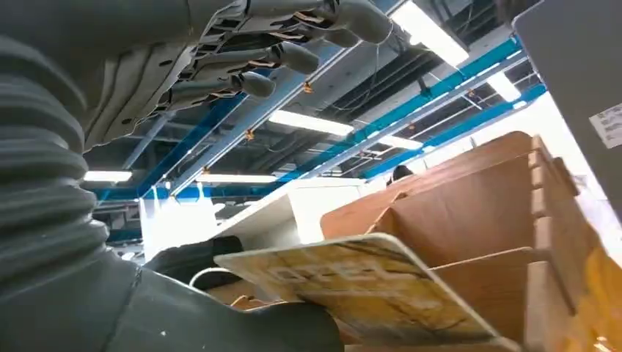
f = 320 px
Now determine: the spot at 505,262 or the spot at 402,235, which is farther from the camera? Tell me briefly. Probably the spot at 402,235.
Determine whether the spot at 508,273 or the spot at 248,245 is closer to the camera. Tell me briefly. I'd say the spot at 508,273.
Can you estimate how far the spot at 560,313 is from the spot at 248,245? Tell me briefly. Roughly 82.4 centimetres in a straight line.
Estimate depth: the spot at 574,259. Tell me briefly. Close to 11.5 centimetres.
